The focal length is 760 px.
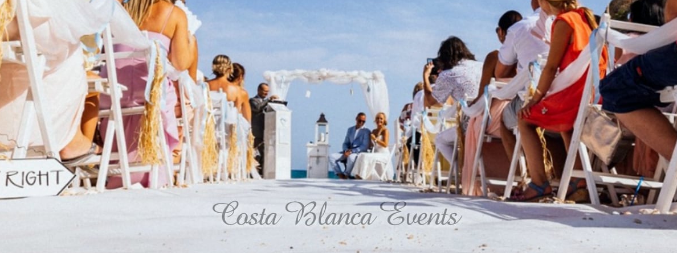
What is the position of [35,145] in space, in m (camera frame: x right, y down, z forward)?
(-1.26, 0.08, 3.23)

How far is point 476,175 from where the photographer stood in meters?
5.17

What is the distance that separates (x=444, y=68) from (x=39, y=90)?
18.7 feet

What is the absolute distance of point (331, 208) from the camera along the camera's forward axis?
109 inches

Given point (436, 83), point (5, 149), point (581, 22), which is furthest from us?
point (436, 83)

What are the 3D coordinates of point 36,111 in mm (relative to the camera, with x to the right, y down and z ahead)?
(-1094, -55, 2805)

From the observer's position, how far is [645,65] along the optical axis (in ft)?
9.26

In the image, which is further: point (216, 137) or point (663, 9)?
point (216, 137)

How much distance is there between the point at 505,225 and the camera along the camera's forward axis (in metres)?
2.13

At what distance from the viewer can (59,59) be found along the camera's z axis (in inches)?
125

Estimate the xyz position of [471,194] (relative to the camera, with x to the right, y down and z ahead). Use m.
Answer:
(0.90, 0.46, 5.18)

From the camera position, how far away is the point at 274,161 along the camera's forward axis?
54.5 ft

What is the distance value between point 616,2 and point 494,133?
19.7m

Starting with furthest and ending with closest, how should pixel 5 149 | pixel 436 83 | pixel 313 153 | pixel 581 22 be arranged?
pixel 313 153
pixel 436 83
pixel 581 22
pixel 5 149

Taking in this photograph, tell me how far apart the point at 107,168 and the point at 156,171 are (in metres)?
0.51

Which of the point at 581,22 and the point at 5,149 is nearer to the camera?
the point at 5,149

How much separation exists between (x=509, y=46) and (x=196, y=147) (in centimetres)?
288

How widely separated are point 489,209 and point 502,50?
2.51m

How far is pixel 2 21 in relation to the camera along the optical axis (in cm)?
248

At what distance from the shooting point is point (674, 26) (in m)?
2.61

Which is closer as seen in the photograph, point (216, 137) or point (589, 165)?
point (589, 165)

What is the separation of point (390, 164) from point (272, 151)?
10.0ft

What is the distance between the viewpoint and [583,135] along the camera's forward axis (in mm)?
3453
